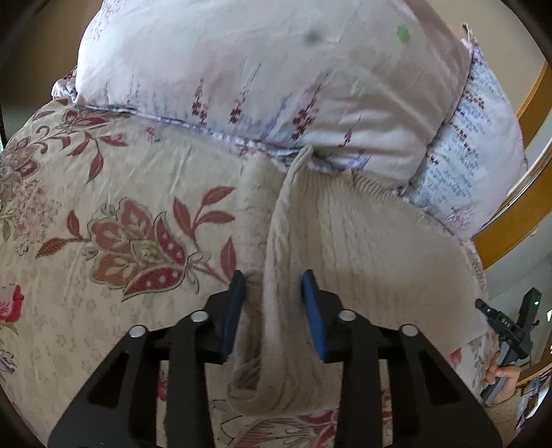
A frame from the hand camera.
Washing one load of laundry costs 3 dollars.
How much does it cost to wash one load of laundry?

3 dollars.

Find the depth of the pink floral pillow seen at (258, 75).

15.0 cm

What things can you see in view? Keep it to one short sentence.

I see a floral bedspread, floral pillows, rumpled beige fabric, dark gripper fingers and part of a hand.

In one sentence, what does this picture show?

It shows dark gripper fingers reaching over a crumpled beige piece of fabric on a bed with floral bedding.

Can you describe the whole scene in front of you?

A bed is covered with a cream bedspread patterned with reddish-brown flowers and leaves, with pale floral pillows at the far end. A rumpled beige and greyish piece of fabric lies across the middle, with my dark gripper fingers in front of it. At the right edge, a hand is near another dark gripper.

